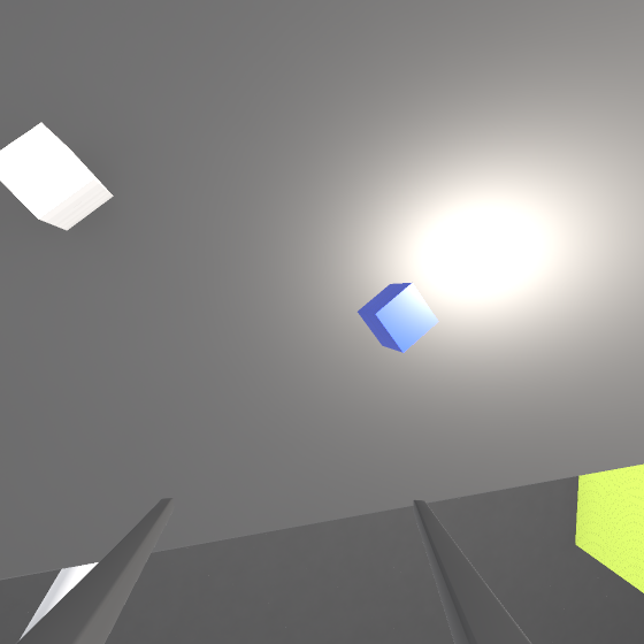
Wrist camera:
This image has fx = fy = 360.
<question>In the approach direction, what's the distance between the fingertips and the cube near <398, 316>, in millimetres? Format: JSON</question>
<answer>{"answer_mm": 70}</answer>
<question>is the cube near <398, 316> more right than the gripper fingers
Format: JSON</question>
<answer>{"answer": true}</answer>
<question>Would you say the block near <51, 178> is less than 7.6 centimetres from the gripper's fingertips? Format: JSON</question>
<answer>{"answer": false}</answer>
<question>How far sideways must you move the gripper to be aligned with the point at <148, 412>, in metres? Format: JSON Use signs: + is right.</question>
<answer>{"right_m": -0.080}</answer>
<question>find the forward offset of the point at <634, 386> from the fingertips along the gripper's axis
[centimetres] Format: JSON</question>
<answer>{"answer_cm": 14.3}</answer>
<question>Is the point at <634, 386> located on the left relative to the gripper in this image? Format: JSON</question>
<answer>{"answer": false}</answer>
